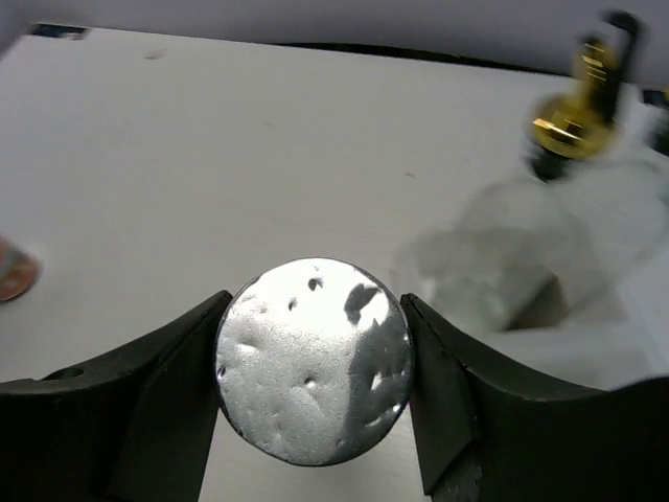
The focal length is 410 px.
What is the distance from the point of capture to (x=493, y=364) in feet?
0.276

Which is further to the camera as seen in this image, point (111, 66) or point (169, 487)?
point (111, 66)

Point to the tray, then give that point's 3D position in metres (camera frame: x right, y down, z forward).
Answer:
(585, 361), at (0.218, 0.090, 0.351)

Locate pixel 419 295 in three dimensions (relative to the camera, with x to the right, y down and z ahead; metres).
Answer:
(0.081, 0.037, 0.393)

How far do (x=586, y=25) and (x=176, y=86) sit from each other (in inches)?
22.84

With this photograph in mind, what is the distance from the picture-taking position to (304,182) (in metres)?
0.504

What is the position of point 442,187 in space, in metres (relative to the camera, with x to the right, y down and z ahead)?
(0.128, -0.083, 0.486)

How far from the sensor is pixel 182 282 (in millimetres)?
449

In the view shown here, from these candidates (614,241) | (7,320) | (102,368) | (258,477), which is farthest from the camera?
(7,320)

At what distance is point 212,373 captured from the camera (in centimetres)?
11.3

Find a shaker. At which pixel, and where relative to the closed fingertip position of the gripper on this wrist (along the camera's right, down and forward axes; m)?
(312, 374), offset (0.000, 0.015, -0.040)

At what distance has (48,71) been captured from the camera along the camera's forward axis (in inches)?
25.68

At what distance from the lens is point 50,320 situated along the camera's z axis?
0.439 meters

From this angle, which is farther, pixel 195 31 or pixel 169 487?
pixel 195 31

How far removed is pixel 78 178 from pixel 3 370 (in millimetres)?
251

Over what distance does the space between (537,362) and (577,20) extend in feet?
1.542

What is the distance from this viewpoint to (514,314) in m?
0.364

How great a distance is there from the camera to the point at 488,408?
0.218 ft

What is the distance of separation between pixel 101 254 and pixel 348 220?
29.1 centimetres
